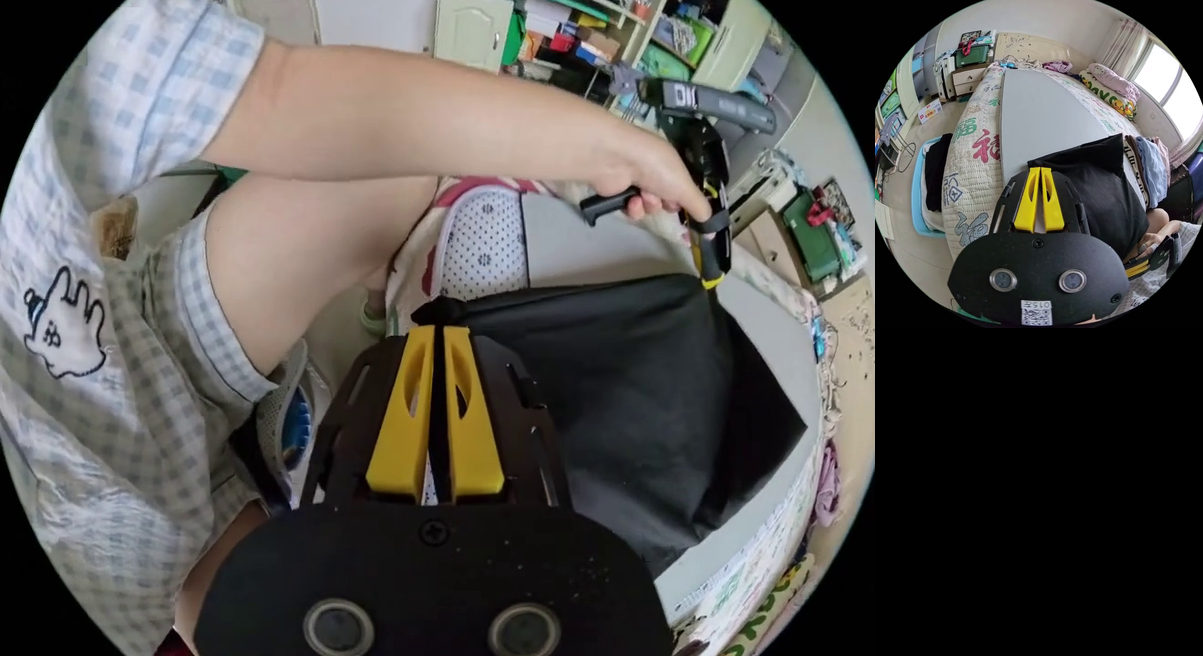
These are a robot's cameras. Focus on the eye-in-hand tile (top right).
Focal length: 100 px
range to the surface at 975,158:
22.0 cm.
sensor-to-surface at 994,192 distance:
19.4 cm.
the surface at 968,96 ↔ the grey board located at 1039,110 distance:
158.5 cm.
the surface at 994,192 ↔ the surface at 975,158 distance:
10.4 cm.
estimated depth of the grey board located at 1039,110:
37.1 cm.
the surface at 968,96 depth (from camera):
109.2 cm.
